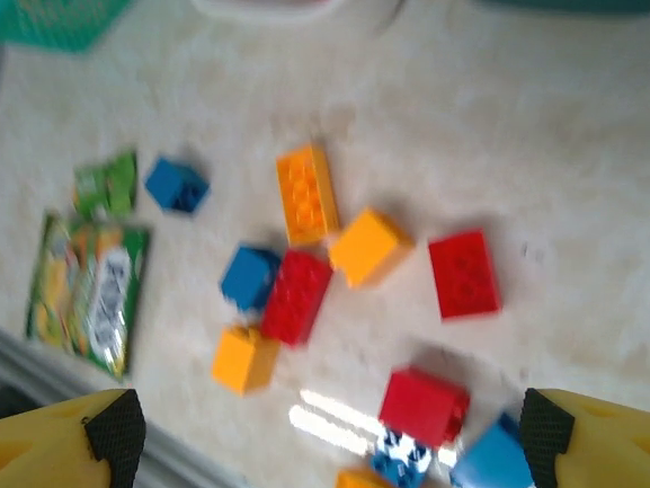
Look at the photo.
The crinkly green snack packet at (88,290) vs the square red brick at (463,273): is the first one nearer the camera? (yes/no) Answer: No
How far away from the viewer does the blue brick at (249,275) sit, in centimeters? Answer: 31.0
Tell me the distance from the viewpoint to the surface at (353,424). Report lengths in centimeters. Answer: 29.7
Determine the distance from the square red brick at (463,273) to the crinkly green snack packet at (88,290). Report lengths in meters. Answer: 0.336
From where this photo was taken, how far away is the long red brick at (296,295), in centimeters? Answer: 30.3
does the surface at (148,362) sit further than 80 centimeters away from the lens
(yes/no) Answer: No
